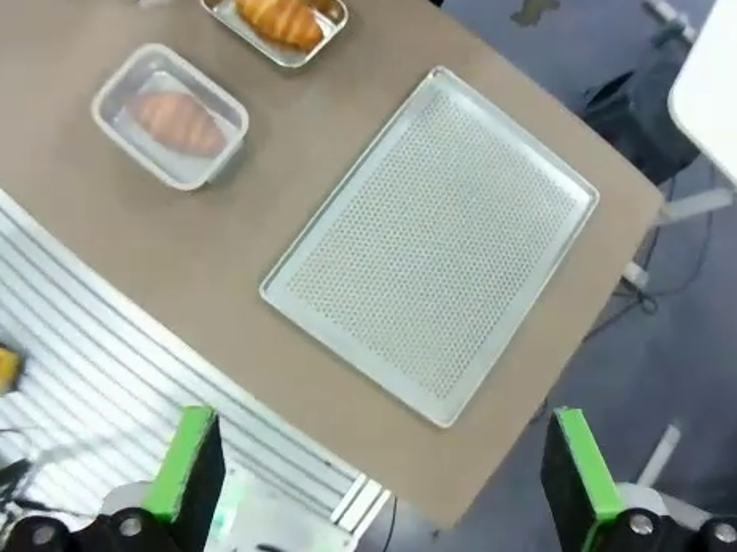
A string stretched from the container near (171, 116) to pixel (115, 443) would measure 50 cm.
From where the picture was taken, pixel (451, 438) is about 75 cm away.
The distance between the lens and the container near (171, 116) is 69 cm.
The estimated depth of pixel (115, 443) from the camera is 82 cm.
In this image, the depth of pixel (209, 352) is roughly 72 cm.
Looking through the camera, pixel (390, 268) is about 75 cm away.
